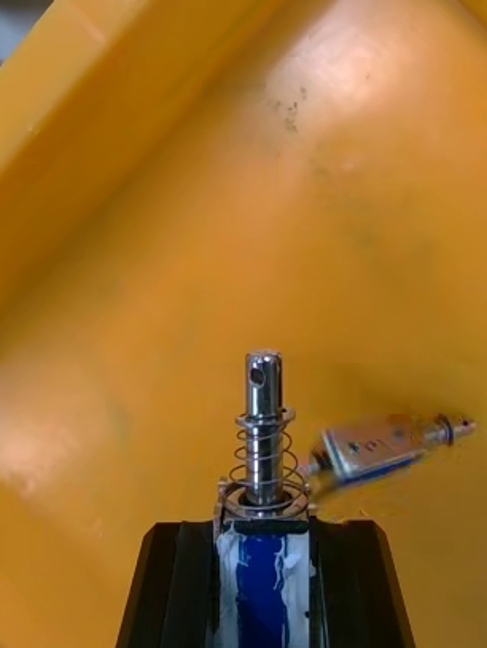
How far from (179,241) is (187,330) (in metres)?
0.029

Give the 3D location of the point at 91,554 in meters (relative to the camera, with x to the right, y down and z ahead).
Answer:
(-0.053, 0.080, 0.231)

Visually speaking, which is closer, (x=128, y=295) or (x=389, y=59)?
(x=389, y=59)

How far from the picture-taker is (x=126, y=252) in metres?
0.205

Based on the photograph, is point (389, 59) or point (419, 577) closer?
point (389, 59)

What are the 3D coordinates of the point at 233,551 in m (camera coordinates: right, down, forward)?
(-0.001, 0.034, 0.098)

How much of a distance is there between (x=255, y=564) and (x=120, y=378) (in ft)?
0.415

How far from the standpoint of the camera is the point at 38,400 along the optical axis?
8.72 inches

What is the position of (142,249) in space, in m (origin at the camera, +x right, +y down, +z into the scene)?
(-0.033, -0.025, 0.204)

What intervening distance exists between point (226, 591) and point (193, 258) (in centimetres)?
12.2

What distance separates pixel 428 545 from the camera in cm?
21.2

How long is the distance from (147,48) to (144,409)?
120mm

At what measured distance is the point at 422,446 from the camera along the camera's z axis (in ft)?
0.635

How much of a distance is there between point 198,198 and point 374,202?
0.056 metres

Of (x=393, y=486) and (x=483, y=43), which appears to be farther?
(x=393, y=486)

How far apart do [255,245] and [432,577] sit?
124mm

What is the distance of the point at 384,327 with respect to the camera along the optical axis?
0.198 meters

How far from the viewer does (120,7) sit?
4.93 inches

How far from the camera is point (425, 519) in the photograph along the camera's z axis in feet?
0.689

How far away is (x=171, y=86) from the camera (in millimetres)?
169

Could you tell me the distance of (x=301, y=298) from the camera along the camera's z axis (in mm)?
200
